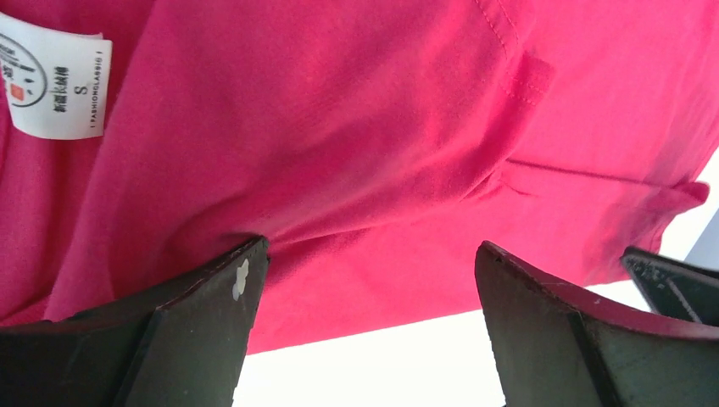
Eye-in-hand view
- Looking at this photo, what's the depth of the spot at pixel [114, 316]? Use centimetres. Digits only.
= 7.4
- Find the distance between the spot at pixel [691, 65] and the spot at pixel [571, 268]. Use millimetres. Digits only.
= 190
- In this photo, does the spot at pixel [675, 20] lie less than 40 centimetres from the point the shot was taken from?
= yes
